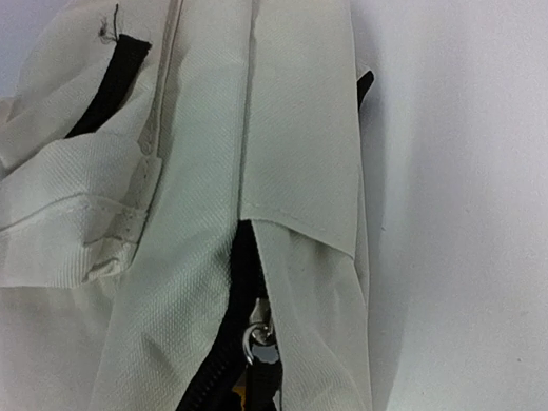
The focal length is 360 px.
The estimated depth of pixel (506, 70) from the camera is 19.9cm.
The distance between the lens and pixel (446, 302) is 18.0cm.
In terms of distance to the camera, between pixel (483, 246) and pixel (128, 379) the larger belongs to pixel (483, 246).
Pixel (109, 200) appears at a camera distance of 11.2cm.
